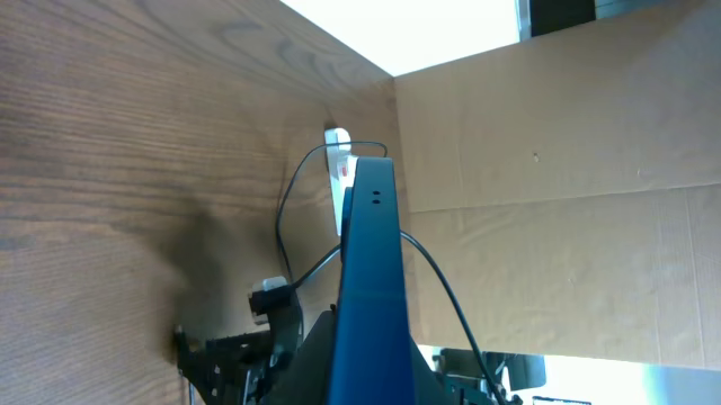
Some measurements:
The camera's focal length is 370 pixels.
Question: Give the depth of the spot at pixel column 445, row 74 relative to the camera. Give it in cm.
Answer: Maybe 101.6 cm.

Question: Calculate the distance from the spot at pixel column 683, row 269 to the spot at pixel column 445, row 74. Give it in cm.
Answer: Approximately 72.9 cm.

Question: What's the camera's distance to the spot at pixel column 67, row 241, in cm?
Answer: 30.3 cm from the camera.

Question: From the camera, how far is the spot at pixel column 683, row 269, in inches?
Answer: About 31.5 in.

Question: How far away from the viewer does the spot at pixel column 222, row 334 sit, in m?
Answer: That's 0.438 m.

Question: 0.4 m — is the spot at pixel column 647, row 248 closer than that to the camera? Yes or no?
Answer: No

